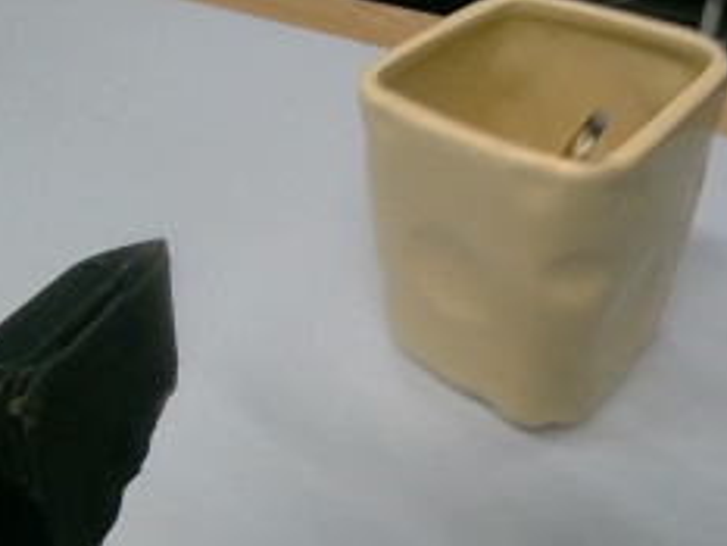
Does this frame include the cup? Answer in JSON.
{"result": true}
Compute the depth of point (709, 276) in camera coordinates. Report lengths in centimetres. Roughly is fine. Answer in JSON.
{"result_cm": 27}
How long would a straight line from point (528, 538) to point (394, 391) be? Report lengths in centimetres. Roughly is fine. Answer in JSON.
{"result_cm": 7}
